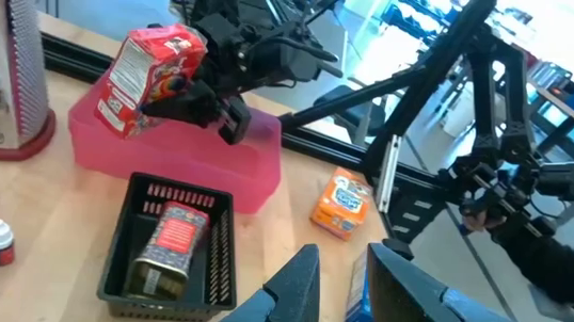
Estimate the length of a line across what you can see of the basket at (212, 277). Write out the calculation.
Physical size ≈ 14.2 cm
Edge pixels: (161, 319), (191, 186)
Size in pixels = √((191 − 161)² + (319 − 186)²) = 136 px
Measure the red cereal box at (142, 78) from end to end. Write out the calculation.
Physical size ≈ 13.4 cm
Edge pixels: (110, 128), (179, 25)
Size in pixels = √((179 − 110)² + (128 − 25)²) = 124 px
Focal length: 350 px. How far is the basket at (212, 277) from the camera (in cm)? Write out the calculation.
Distance from the camera = focal length × physical size / size in pixels = 350 × 14.2 / 136 = 36.5 cm
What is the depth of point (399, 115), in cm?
64.9
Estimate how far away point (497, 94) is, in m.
0.674
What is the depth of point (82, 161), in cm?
40.2
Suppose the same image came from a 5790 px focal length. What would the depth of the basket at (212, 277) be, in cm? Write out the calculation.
Distance from the camera = focal length × physical size / size in pixels = 5790 × 14.2 / 136 = 604.5 cm
